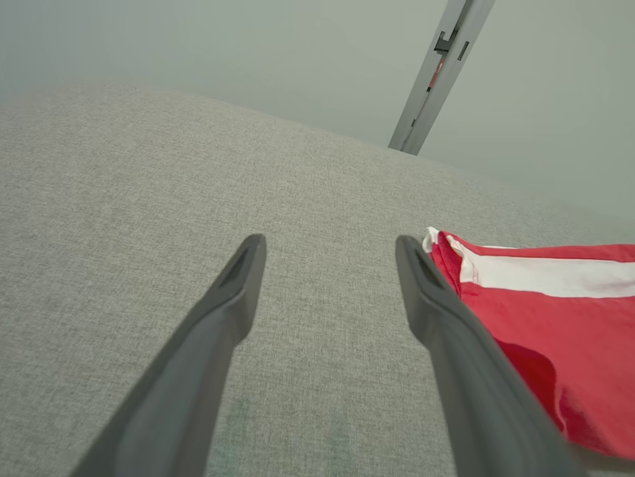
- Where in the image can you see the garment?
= column 612, row 345
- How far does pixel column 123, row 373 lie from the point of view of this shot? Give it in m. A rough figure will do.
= 0.15
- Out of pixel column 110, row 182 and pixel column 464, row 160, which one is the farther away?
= pixel column 464, row 160
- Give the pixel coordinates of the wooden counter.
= No wooden counter in this image
